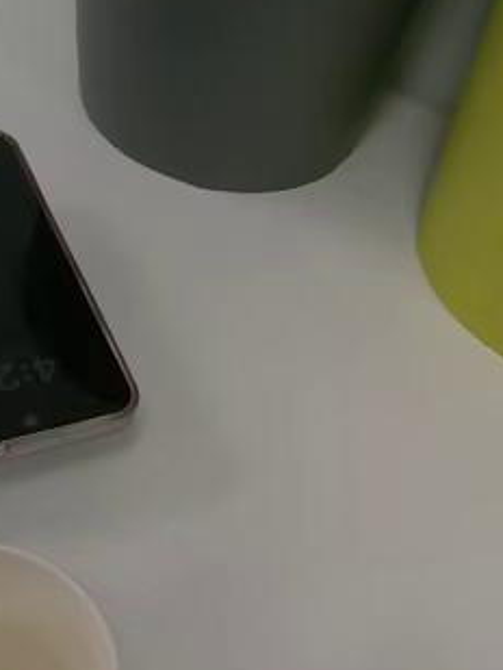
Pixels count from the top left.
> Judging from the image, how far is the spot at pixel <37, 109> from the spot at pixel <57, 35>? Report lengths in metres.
0.071 m
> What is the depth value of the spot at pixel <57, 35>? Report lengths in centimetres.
49.6 cm
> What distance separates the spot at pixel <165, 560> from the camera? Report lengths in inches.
11.6 in
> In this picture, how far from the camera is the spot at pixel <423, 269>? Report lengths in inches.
16.8 in
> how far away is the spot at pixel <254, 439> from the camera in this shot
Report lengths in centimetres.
33.9 cm
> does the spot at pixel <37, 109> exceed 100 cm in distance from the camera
no
